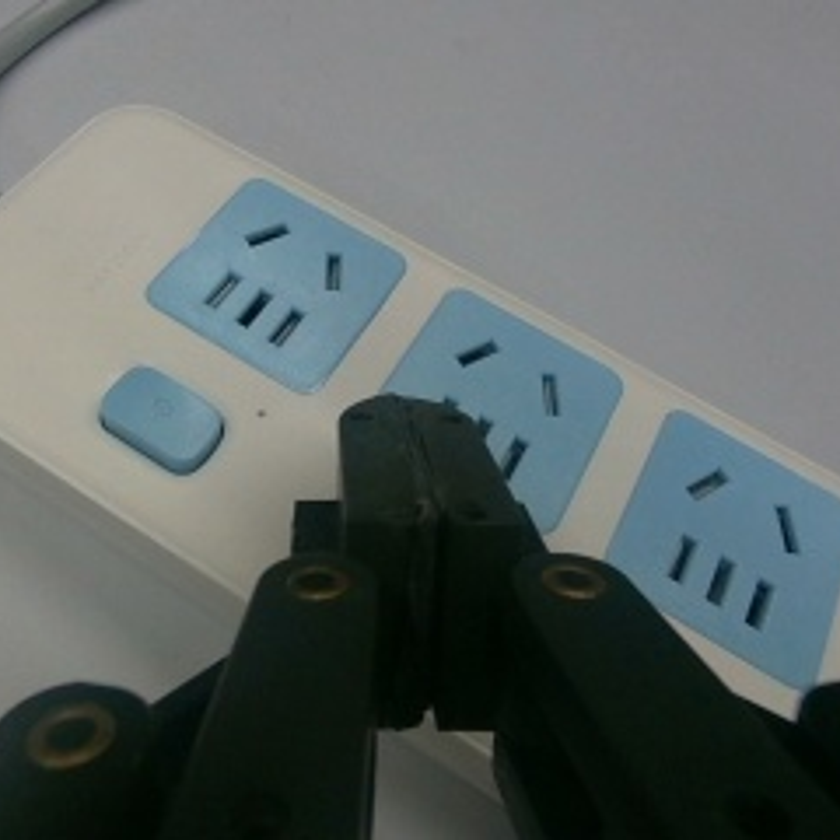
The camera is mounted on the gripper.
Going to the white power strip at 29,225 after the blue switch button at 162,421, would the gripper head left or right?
Left.
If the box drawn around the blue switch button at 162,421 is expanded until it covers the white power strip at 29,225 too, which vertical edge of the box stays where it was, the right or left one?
Right.
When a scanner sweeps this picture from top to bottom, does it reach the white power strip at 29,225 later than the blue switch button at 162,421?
No.
